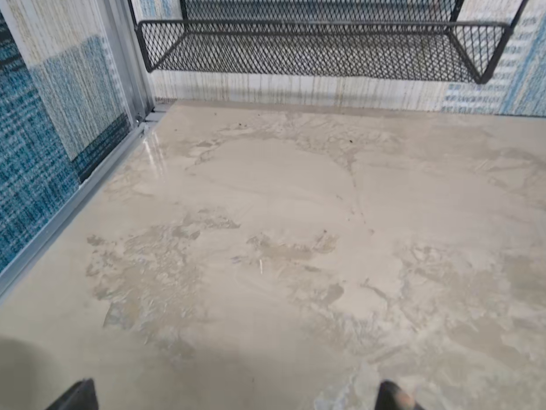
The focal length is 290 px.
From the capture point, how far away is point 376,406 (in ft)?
0.317

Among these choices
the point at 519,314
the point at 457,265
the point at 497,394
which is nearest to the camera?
the point at 497,394

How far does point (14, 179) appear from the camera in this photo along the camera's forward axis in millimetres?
274

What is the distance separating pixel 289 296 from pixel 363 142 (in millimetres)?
213

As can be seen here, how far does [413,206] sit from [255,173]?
0.150 m

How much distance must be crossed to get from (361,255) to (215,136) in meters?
0.222

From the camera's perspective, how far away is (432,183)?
0.997 ft

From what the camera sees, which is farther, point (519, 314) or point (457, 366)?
point (519, 314)

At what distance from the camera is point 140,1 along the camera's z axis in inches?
14.43

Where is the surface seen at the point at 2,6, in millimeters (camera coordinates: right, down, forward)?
(-255, -175, 241)

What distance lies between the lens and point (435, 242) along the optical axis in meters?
0.251

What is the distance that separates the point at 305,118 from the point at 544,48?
27.2 cm

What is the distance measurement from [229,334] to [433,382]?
0.119 metres

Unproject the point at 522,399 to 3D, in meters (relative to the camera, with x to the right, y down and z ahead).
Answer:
(0.130, 0.096, 0.178)

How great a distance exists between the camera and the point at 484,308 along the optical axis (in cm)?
21.4

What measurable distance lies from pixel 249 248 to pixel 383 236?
10.9cm

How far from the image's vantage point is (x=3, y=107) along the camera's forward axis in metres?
0.254

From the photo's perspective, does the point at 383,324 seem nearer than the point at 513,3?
Yes

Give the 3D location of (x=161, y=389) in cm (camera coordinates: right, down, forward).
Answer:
(-6.6, 10.0, 16.8)

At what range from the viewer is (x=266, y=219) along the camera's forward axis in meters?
0.265

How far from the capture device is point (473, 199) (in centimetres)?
28.9

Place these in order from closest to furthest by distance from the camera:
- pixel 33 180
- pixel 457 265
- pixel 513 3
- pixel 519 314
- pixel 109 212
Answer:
1. pixel 519 314
2. pixel 457 265
3. pixel 109 212
4. pixel 33 180
5. pixel 513 3

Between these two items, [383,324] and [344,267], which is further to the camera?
[344,267]
